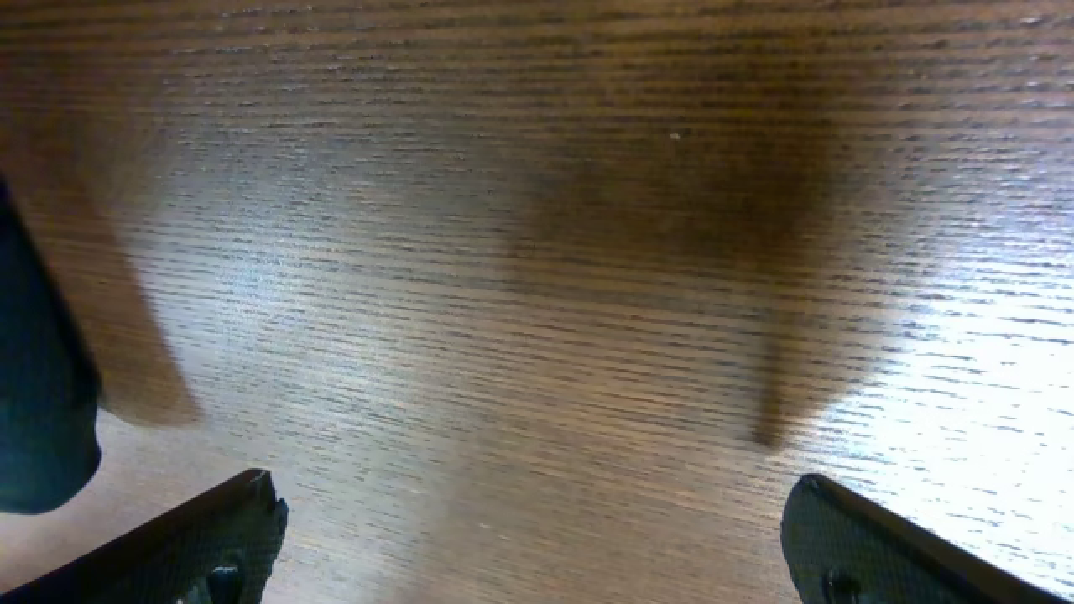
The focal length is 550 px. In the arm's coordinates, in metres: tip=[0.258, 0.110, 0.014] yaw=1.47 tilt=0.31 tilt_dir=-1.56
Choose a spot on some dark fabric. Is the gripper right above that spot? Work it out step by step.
Dark fabric: at (51, 385)
Spot straight below the gripper: (568, 412)
Offset right in the image ≈ -0.149 m
Offset up in the image ≈ -0.018 m, ignoring height (the point only appears above the landing spot because of the viewpoint)
Image right, in the arm's axes = (cos(yaw), sin(yaw)) = (cos(1.47), sin(1.47)) = (0.101, 0.995)
Image up, in the arm's axes = (-sin(yaw), cos(yaw)) = (-0.995, 0.101)
Move = offset right × image right + offset up × image up = -0.149 × (0.101, 0.995) + (-0.018) × (-0.995, 0.101) = (0.003, -0.150) m
New position = tip + move = (0.258, 0.110) + (0.003, -0.150) = (0.261, -0.040) m
Length of the move = √(0.003² + (-0.150)²) = 0.150 m
Lined up (within 0.02 m)? 0.150 ≥ 0.02, so no
